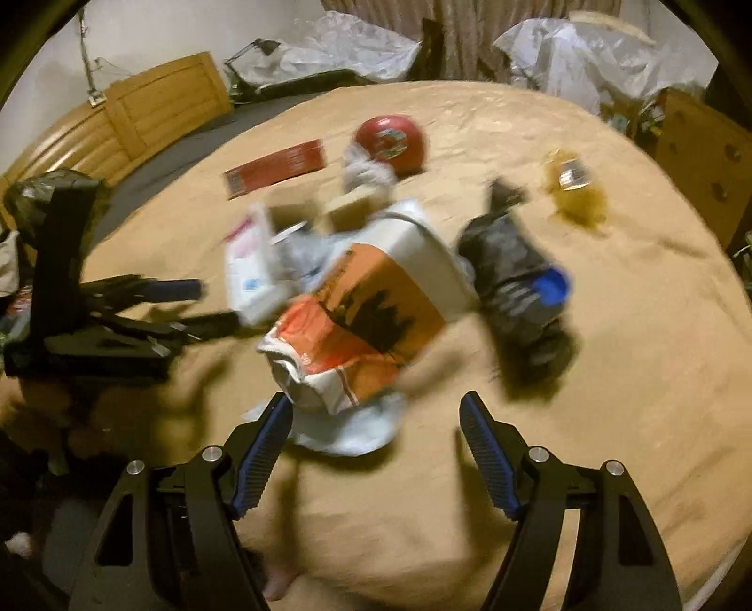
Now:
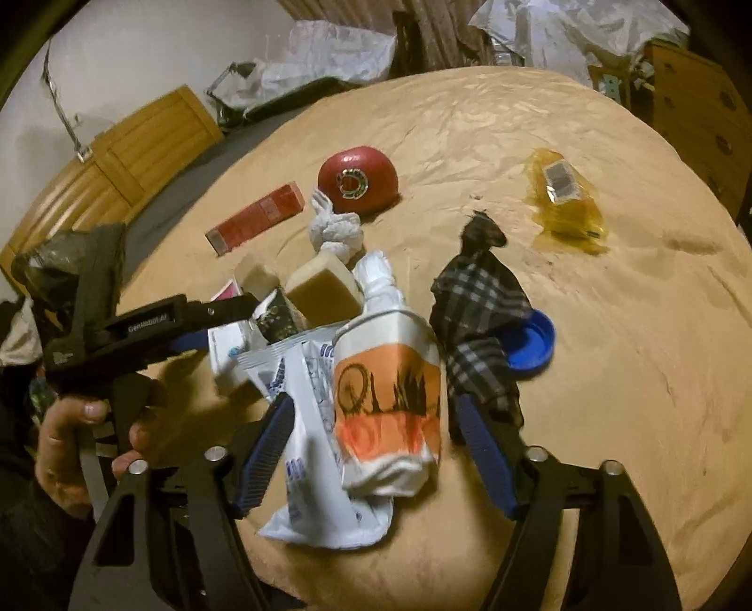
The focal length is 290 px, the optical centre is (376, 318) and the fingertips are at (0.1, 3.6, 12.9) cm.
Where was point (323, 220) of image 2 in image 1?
[359, 166]
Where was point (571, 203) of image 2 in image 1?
[585, 190]
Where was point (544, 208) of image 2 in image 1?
[557, 196]
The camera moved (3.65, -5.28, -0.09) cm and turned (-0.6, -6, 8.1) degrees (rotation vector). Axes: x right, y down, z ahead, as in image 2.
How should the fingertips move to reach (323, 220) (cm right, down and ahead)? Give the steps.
In image 1: (359, 166)
Lens distortion: too large to triangulate
Depth: about 22.9 cm
Right of the camera: about -4.5 cm
Down from the camera: about -8.2 cm
Offset = (right, down, depth) - fingertips = (-4.5, -8.2, 22.9) - (0.1, 3.6, 12.9) = (-4.6, -11.8, 10.0) cm
Would closing now pinch that exact spot? no
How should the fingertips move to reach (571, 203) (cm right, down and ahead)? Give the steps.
In image 1: (585, 190)
Lens distortion: too large to triangulate
Depth: about 16.0 cm
Right of the camera: about 14.0 cm
Down from the camera: about -8.2 cm
Offset = (right, down, depth) - fingertips = (14.0, -8.2, 16.0) - (0.1, 3.6, 12.9) = (13.9, -11.8, 3.1) cm
Would closing now pinch that exact spot? no
